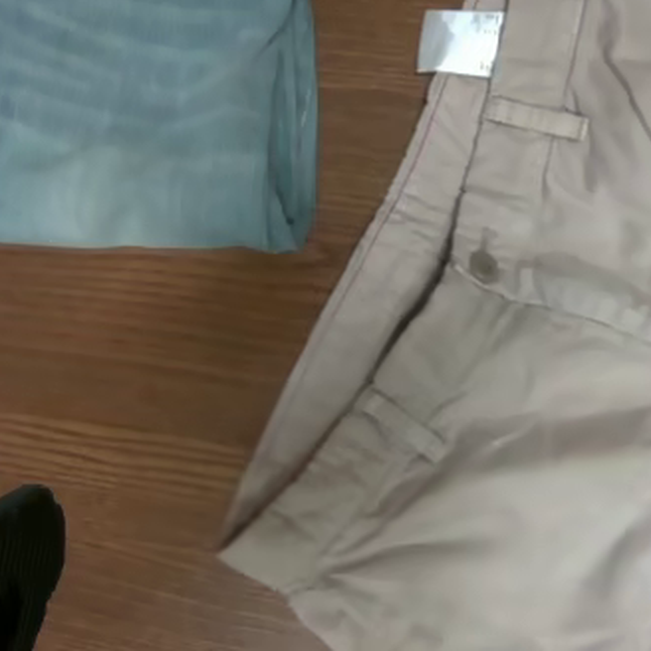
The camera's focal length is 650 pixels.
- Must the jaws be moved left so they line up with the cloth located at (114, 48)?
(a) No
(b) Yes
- b
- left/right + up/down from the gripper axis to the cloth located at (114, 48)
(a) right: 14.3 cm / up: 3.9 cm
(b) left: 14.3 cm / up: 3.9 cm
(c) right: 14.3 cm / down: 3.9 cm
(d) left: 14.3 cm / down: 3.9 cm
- b
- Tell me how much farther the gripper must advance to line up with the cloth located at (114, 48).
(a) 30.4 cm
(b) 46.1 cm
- a
